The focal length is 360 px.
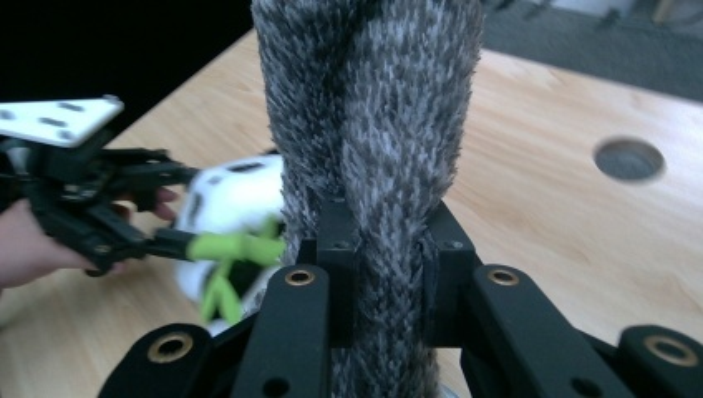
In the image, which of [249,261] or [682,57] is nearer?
[249,261]

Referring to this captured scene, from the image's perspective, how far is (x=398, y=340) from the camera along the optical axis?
0.083 m

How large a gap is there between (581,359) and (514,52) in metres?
1.519

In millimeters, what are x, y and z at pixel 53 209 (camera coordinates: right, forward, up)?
(-209, 252, -7)

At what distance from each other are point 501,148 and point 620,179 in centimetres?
9.8

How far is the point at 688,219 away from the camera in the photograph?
0.266m

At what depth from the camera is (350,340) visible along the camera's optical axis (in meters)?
0.081

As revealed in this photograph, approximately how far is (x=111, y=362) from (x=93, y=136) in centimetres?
20.5

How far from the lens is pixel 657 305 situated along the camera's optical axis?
241mm

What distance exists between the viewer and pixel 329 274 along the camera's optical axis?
78 millimetres

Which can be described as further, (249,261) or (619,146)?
(619,146)

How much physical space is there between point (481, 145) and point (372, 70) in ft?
0.971

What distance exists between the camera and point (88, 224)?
0.255m

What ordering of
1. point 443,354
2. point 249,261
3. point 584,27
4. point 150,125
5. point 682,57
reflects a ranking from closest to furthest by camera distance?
point 249,261 → point 443,354 → point 150,125 → point 682,57 → point 584,27

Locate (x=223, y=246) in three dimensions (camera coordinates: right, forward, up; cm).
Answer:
(-7.8, 22.2, -2.9)

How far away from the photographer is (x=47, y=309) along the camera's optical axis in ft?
1.234

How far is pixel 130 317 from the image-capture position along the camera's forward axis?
0.344 meters
